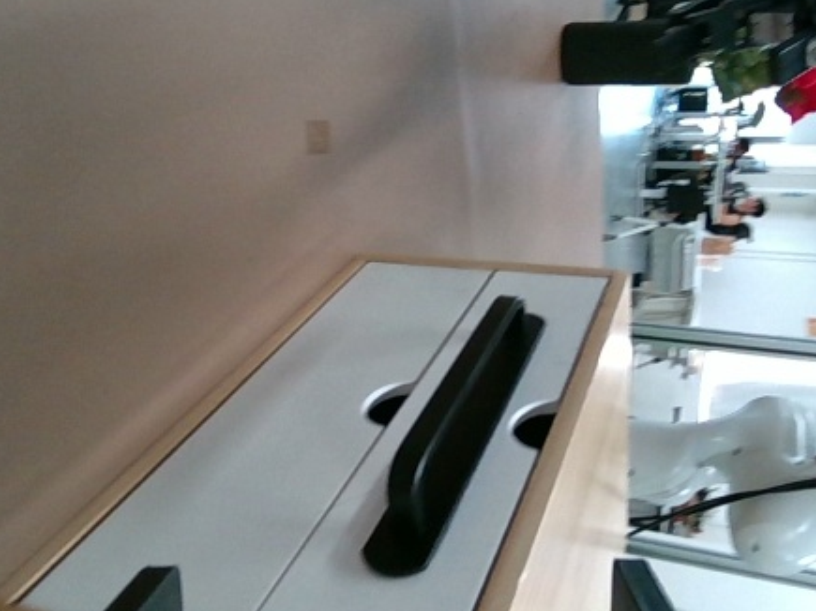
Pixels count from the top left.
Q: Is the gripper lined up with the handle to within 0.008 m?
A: no
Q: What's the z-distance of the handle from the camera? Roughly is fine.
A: around 0.33 m
